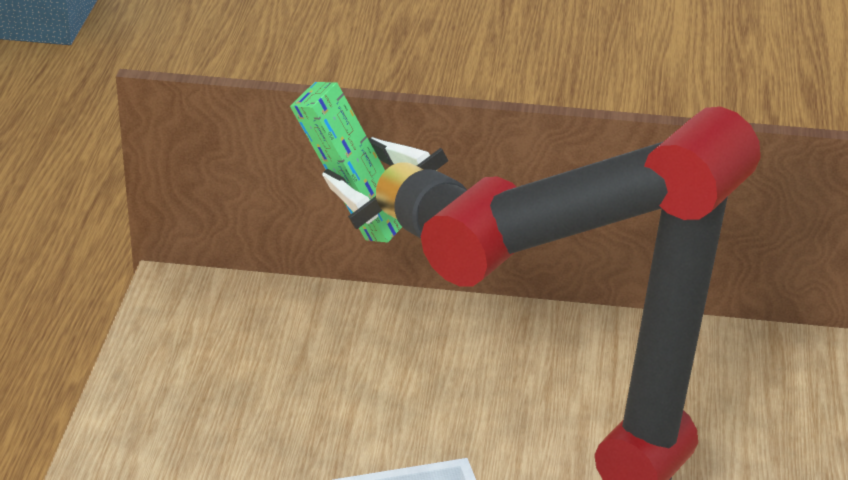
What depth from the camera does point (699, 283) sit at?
5.960 feet

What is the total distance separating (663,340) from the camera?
186.0cm

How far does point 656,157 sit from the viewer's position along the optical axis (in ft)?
5.691

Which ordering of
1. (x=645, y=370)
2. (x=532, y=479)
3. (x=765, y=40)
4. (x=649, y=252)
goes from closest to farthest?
(x=645, y=370)
(x=532, y=479)
(x=649, y=252)
(x=765, y=40)

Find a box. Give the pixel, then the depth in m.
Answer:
(344, 148), 2.024 m

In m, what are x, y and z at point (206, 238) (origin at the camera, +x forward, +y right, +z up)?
(2.487, -0.291, 0.002)

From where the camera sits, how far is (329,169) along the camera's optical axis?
80.74 inches

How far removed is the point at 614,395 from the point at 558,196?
599 millimetres

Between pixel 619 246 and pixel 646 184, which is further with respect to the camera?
pixel 619 246

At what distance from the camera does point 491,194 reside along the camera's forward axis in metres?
1.811

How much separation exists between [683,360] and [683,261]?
13.1cm

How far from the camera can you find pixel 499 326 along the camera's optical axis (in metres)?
2.421

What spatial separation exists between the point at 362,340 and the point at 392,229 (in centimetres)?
34.2

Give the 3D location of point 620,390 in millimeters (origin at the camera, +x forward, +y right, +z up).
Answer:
(2321, 245, -188)

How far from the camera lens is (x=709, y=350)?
2.388 m

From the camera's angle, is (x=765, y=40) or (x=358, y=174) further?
(x=765, y=40)

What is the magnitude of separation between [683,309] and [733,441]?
1.527 feet

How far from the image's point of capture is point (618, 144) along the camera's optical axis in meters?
2.314
